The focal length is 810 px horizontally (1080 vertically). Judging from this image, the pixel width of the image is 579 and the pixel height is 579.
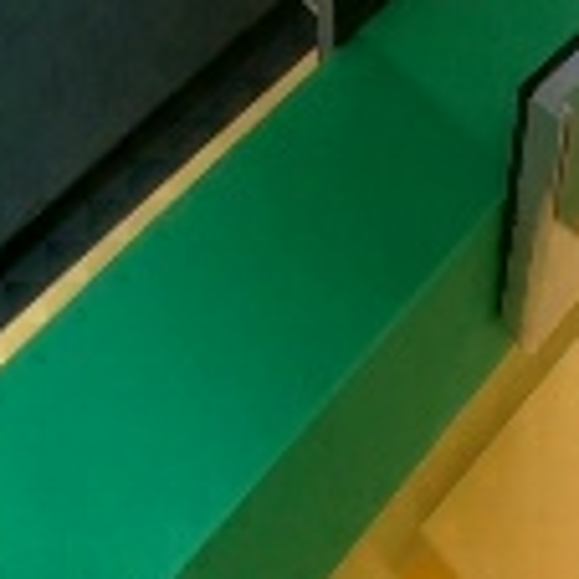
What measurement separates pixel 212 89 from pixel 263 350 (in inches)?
7.97

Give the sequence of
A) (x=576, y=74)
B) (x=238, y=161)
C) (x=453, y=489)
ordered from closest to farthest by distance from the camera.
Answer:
(x=576, y=74), (x=238, y=161), (x=453, y=489)

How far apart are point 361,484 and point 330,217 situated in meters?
0.033

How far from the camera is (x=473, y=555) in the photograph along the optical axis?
15.5 centimetres

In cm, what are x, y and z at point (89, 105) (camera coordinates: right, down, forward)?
(-6.7, -4.7, 29.0)

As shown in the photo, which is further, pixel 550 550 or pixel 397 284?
pixel 550 550

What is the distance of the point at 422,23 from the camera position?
14.3cm

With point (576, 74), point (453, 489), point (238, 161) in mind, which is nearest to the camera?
point (576, 74)

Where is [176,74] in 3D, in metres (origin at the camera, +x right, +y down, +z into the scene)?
(-0.039, -0.057, 0.301)

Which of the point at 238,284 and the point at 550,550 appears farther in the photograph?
the point at 550,550

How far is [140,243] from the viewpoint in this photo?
126mm

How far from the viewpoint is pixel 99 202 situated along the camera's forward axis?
0.294 m

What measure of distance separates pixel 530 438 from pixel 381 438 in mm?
51

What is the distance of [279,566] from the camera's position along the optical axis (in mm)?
121

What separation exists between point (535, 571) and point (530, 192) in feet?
0.214

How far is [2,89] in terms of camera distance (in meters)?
0.281

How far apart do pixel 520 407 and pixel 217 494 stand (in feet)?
0.313

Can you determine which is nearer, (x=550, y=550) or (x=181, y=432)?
(x=181, y=432)

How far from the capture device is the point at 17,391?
0.116 m

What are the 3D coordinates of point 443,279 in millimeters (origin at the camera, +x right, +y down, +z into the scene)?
(23, -1, 120)

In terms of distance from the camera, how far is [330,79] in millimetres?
139

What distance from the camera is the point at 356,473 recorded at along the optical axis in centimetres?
12.7
